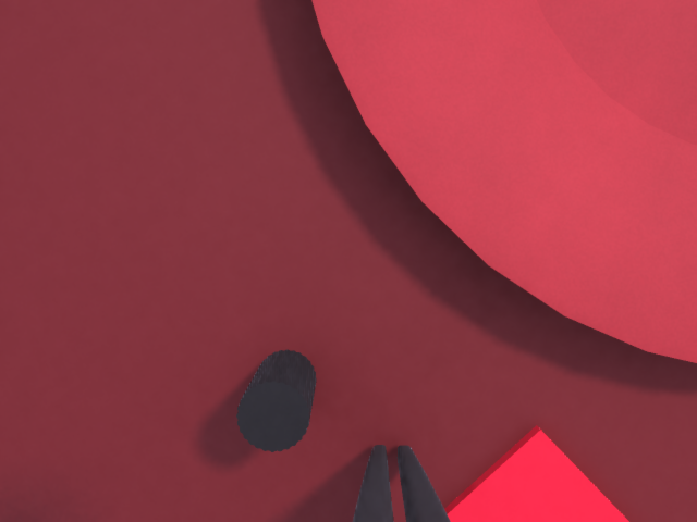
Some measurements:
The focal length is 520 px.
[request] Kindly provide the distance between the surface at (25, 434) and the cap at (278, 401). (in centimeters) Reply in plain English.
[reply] The Euclidean distance from the surface at (25, 434) to the cap at (278, 401) measures 8.2 cm.
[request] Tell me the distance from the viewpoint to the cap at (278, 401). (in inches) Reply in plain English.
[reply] The cap at (278, 401) has a depth from the camera of 4.6 in.
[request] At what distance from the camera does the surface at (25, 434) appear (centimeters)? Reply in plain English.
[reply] The surface at (25, 434) lies at roughly 14.6 cm from the camera.
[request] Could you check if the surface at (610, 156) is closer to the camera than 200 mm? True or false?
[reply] True.
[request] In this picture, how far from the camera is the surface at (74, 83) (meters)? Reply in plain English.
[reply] In this image, the depth of the surface at (74, 83) is roughly 0.138 m.
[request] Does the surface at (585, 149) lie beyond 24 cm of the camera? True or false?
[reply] False.
